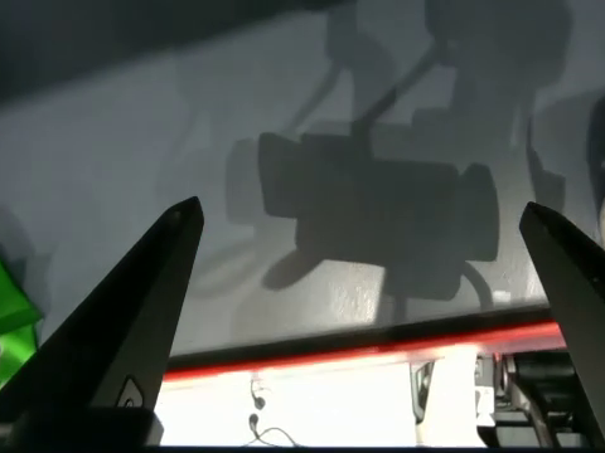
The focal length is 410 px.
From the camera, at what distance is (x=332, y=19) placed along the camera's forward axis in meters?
0.168

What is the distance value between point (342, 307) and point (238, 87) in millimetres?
105

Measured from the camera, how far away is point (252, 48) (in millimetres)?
177

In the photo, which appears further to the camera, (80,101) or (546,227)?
(80,101)

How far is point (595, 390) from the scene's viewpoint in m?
0.089

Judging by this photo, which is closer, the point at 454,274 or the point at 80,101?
the point at 454,274

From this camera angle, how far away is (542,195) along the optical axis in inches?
6.20

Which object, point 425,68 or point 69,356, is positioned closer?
point 69,356

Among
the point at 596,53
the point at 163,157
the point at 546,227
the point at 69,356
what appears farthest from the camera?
the point at 163,157

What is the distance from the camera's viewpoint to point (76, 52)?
19.7 cm

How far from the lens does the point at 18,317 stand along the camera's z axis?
0.217 m

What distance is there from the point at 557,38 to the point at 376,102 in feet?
0.232

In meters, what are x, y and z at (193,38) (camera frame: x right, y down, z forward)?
(-0.046, -0.081, 0.183)

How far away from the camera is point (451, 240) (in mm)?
169

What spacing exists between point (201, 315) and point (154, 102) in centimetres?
9.9

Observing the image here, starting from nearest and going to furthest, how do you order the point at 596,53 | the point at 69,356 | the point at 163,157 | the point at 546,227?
1. the point at 69,356
2. the point at 546,227
3. the point at 596,53
4. the point at 163,157

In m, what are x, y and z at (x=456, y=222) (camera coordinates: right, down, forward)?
(0.064, -0.002, 0.168)

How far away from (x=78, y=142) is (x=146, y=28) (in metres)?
0.062

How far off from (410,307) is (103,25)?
0.183m

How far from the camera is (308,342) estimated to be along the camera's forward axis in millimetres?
193

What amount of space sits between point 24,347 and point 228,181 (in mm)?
140

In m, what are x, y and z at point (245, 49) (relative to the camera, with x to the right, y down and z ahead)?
(-0.024, -0.075, 0.178)

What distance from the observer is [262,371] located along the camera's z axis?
19.9cm
